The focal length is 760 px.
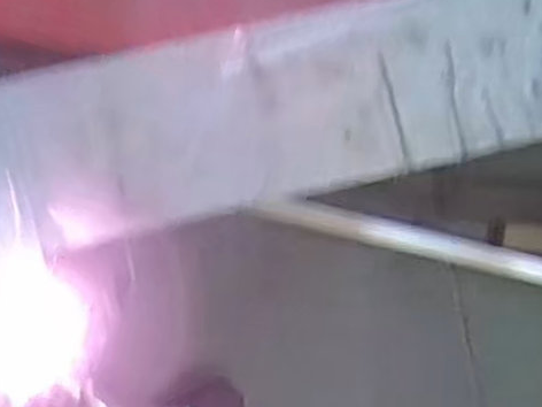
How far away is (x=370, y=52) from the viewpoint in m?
0.436

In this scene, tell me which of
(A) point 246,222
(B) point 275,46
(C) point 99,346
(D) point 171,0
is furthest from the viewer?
(A) point 246,222

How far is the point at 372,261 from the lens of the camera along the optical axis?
3.373 ft

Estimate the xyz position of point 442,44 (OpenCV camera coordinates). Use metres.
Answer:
(0.099, -0.092, 0.440)

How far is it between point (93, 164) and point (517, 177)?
702 mm

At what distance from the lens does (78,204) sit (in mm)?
433

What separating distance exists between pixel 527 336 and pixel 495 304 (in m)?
0.067

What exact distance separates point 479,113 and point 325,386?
68.4 centimetres

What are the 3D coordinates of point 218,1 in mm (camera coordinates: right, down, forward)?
(-41, -160, 598)

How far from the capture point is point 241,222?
3.315 ft

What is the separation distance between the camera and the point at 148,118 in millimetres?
437

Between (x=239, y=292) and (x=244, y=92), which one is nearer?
(x=244, y=92)

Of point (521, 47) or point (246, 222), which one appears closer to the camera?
point (521, 47)

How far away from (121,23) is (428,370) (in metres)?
0.675

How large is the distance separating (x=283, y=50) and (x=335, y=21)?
0.113 feet

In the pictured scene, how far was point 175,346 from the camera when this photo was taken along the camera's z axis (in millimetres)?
1010

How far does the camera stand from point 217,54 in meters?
0.432

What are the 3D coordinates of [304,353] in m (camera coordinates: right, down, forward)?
(0.046, 0.205, 1.056)

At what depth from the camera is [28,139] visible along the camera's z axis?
420mm

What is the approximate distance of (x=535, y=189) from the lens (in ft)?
3.275

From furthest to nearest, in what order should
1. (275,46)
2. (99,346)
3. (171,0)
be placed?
(99,346) → (171,0) → (275,46)

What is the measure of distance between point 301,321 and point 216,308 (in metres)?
0.118

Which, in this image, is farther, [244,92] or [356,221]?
[356,221]
